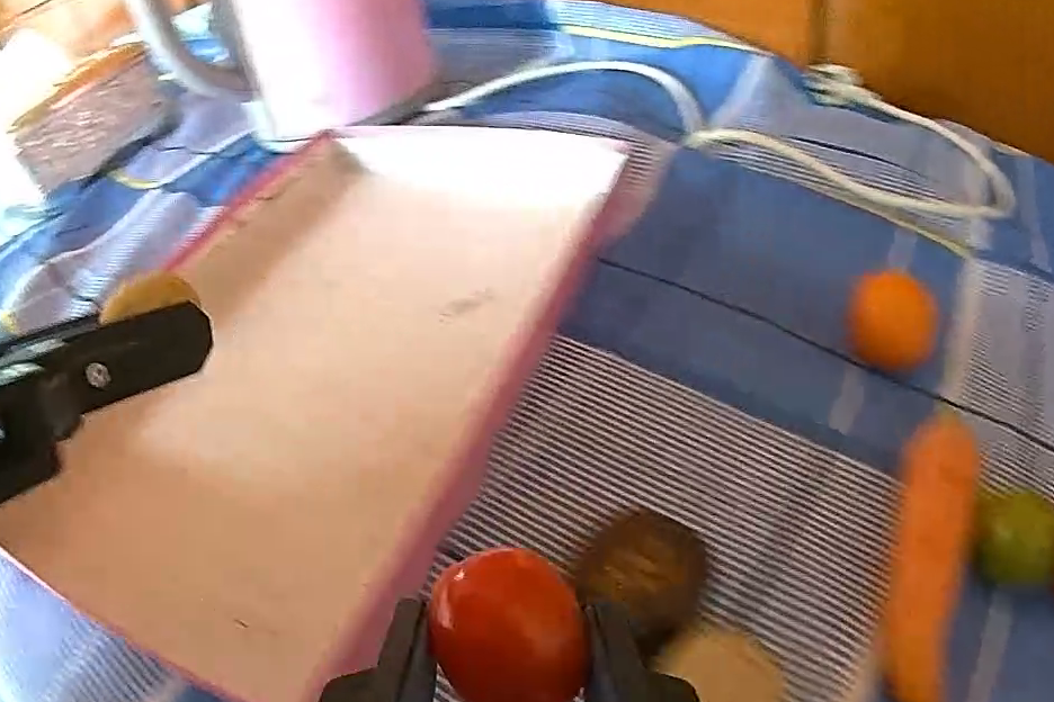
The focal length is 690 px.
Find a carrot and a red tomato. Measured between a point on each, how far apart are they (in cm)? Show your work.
Carrot: at (930, 543), depth: about 17.4 cm
Red tomato: at (506, 624), depth: about 10.4 cm
Offset in the image plane: about 12.5 cm
Depth offset = 17.4 - 10.4 = 7.0 cm
Distance = sqrt(offset in the image plane^2 + depth offset^2) = sqrt(12.5^2 + 7.0^2) = 14.3 cm
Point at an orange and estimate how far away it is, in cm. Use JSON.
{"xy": [893, 315], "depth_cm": 22.9}
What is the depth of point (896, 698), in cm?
16.1
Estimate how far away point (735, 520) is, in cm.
21.2
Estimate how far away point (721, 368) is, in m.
0.26
